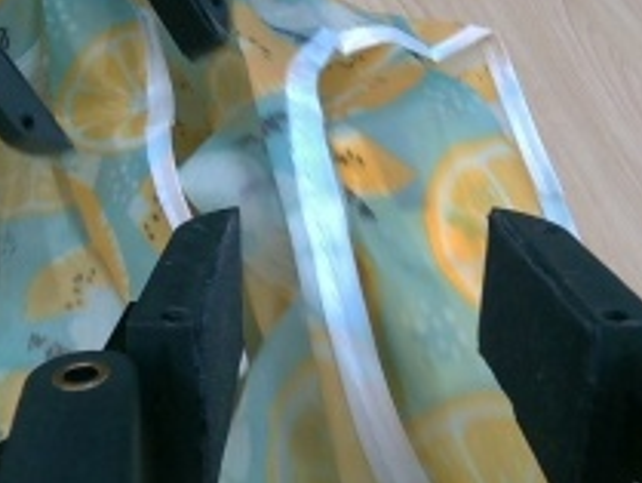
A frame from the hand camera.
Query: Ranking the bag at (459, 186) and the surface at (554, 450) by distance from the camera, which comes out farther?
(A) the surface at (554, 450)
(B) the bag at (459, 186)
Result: (B) the bag at (459, 186)
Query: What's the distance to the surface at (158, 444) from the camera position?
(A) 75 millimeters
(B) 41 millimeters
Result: (A) 75 millimeters
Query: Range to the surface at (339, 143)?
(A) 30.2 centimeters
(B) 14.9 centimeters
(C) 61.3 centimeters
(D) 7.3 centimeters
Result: (B) 14.9 centimeters
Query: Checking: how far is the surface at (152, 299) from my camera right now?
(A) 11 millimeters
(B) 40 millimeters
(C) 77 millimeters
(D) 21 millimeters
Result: (C) 77 millimeters
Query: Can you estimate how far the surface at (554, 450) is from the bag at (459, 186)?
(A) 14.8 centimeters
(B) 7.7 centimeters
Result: (B) 7.7 centimeters
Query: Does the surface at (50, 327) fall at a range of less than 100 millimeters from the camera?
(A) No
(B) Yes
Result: (A) No
